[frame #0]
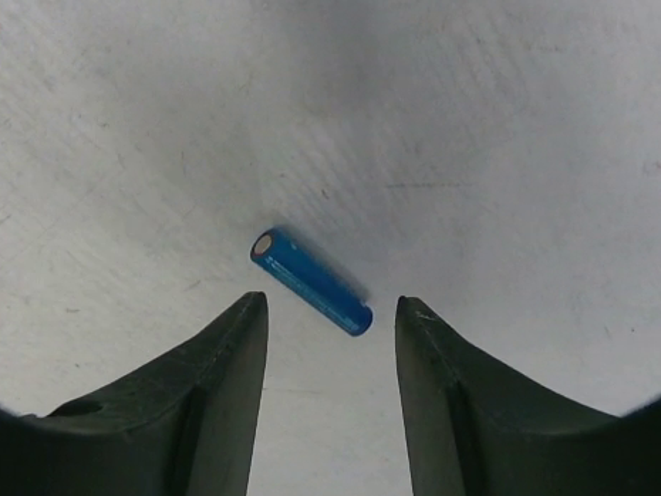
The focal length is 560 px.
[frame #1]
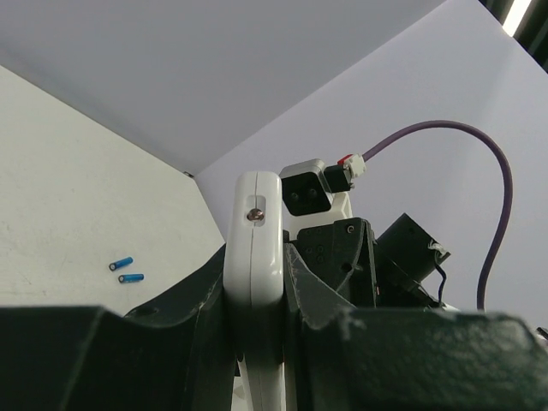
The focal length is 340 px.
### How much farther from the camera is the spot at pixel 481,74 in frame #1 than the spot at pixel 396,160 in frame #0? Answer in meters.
0.709

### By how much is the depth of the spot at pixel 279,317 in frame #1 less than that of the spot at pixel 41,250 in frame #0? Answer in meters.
0.119

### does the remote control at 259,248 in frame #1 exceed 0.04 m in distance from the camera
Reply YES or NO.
YES.

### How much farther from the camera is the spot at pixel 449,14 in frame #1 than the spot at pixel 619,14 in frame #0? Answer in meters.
0.794

